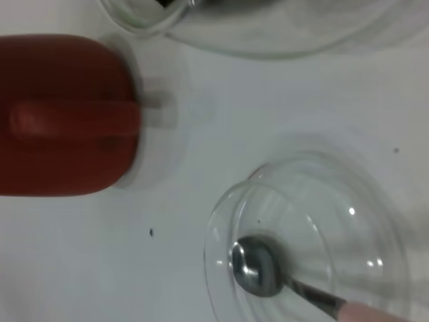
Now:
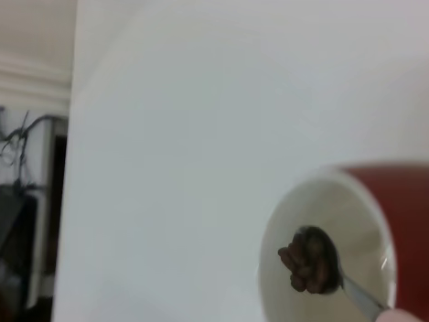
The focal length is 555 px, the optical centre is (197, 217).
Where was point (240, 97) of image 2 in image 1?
[14, 12]
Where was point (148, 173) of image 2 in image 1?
out of view
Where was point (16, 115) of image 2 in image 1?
out of view
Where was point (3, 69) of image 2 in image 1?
out of view
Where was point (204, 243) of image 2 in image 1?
hidden
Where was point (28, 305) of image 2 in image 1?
out of view
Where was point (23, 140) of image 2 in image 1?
out of view
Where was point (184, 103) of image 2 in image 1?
out of view
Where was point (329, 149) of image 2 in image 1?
hidden
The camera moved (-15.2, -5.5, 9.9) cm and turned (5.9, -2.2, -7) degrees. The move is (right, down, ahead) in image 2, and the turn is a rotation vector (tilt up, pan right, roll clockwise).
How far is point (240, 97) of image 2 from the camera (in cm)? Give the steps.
Same point in image 1: (14, 12)
Lens distortion: small
Corrected for the turn = (14, 12) rotated by (-5.9, 2.2, 7) degrees = (65, 58)
Parallax in x = 65 - 240 = -175 px
Pixels from centre = 65 - 197 = -132 px
Depth = (focal length * move right - pixels from centre * move ahead) / parallax = (555 * (-15.2) - (-132) * 9.9) / (-175) = (-8436 - (-1306.8)) / (-175) = -7129.2 / (-175) = 40.7 cm
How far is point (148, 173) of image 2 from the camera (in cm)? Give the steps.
Same point in image 1: out of view, so can't triangulate
Estimated depth ≈ 54.7 cm
